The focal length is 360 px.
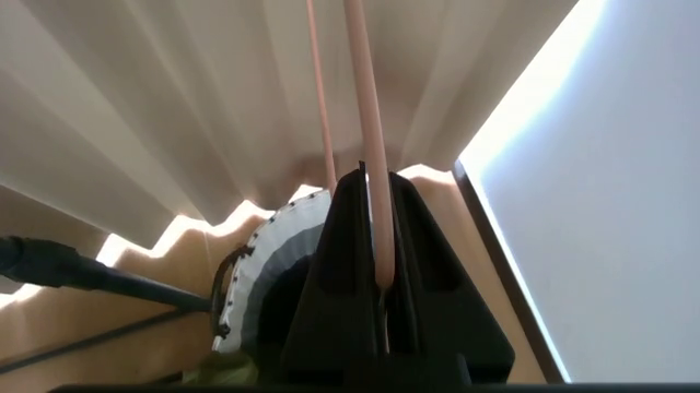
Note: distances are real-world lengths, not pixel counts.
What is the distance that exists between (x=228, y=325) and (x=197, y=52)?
407 mm

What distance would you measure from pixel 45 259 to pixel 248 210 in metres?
0.843

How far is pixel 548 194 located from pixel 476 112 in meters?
0.283

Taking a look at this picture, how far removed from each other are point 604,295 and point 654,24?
54.4 centimetres

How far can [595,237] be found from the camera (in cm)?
76.3

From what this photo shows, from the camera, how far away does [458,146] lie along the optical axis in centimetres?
110.1

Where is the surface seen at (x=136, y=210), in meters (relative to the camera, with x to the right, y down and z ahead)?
(-0.497, 0.024, 0.826)

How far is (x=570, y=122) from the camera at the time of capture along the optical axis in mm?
744

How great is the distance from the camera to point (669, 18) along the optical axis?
0.530 m

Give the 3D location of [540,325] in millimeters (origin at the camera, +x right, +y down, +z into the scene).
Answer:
(541, 357, 1008)

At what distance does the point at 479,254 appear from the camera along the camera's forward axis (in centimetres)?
116.3

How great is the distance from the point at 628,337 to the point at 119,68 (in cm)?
105.4

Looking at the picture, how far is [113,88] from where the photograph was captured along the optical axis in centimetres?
48.5

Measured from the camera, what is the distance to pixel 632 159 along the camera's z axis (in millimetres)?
642

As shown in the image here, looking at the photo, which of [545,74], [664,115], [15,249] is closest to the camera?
[15,249]

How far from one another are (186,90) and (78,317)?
2.812 feet

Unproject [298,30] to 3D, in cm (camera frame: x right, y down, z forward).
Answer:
(-7.5, -24.9, 52.0)

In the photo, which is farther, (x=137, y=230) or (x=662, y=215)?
(x=137, y=230)

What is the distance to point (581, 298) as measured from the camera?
84.8 centimetres

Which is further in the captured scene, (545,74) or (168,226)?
(168,226)

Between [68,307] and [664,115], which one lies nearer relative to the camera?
[664,115]

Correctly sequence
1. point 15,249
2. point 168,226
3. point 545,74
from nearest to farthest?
point 15,249
point 545,74
point 168,226

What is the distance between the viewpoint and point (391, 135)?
969mm
